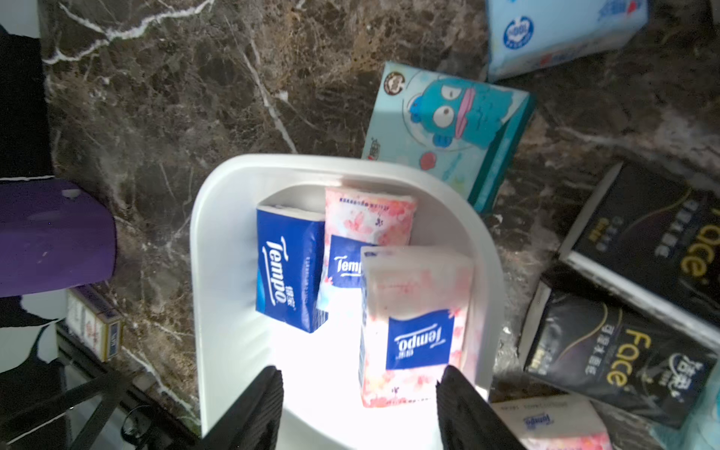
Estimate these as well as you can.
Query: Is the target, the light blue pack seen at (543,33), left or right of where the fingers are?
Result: right
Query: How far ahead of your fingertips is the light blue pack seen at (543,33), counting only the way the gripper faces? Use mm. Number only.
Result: 64
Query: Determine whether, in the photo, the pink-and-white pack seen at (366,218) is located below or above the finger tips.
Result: above
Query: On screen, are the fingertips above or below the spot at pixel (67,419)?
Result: above
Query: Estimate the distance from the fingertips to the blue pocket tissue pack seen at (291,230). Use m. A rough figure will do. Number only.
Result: 0.09
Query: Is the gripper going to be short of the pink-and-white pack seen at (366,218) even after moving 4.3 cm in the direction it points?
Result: yes
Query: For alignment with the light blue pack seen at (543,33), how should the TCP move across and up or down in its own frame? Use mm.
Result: 76 to the right and 109 up
